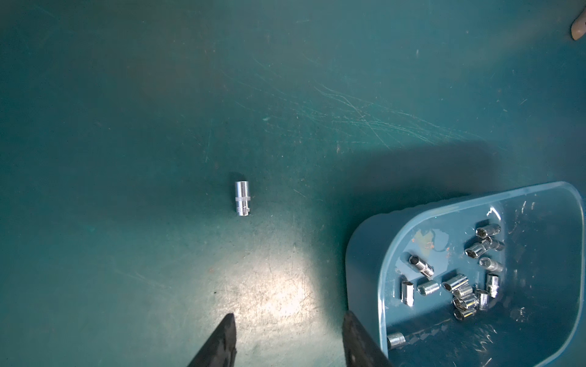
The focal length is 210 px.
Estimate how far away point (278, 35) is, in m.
0.167
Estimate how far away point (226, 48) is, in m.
0.157
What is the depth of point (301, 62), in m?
0.174
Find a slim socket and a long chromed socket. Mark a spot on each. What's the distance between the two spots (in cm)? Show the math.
Slim socket: pixel (458, 280), depth: about 23.5 cm
Long chromed socket: pixel (418, 263), depth: about 21.5 cm
Difference in the image plane: about 6.5 cm
Depth difference = 23.5 - 21.5 = 2.0 cm
Straight-line distance = sqrt(difference in the image plane^2 + depth difference^2) = sqrt(6.5^2 + 2.0^2) = 6.8 cm
